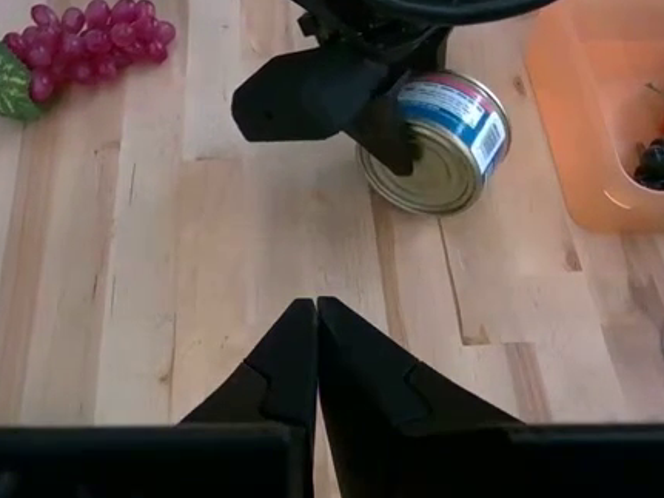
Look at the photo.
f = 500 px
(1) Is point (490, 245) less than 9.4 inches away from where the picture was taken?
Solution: No
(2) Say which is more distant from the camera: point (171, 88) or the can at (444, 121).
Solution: Point (171, 88)
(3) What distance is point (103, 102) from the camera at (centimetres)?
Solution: 36.8 centimetres
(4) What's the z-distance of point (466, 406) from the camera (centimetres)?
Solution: 6.6 centimetres
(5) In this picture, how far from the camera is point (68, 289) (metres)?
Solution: 0.308 metres
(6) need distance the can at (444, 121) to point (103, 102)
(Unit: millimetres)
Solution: 256 millimetres
